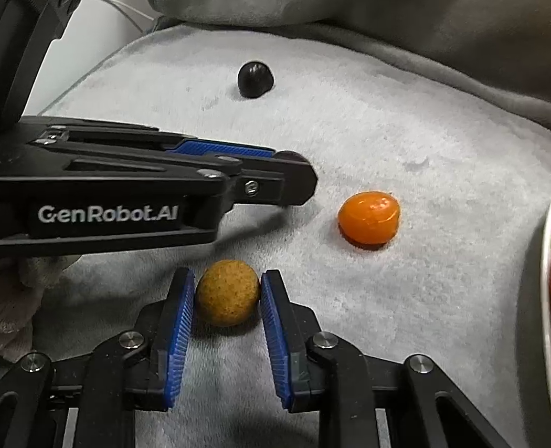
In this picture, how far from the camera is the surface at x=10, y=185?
Roughly 0.047 meters.
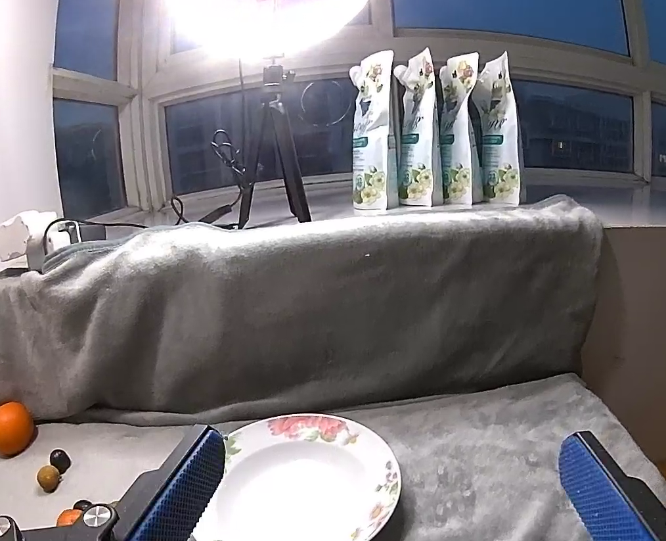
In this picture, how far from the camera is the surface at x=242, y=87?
Roughly 1.070 meters.
